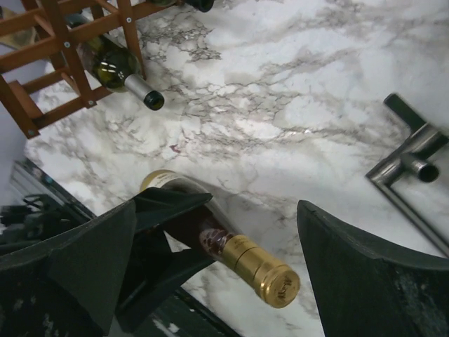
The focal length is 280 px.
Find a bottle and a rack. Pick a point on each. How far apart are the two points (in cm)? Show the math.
Bottle: at (109, 62), depth ≈ 42.9 cm
Rack: at (58, 41), depth ≈ 39.1 cm
Gap across the image ≈ 6.0 cm
Depth gap = 42.9 - 39.1 = 3.8 cm
Straight-line distance = sqrt(gap across the image^2 + depth gap^2) = sqrt(6.0^2 + 3.8^2) = 7.1 cm
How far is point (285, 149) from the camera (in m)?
0.386
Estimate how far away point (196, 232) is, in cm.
26.1
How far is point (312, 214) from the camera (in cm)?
12.0
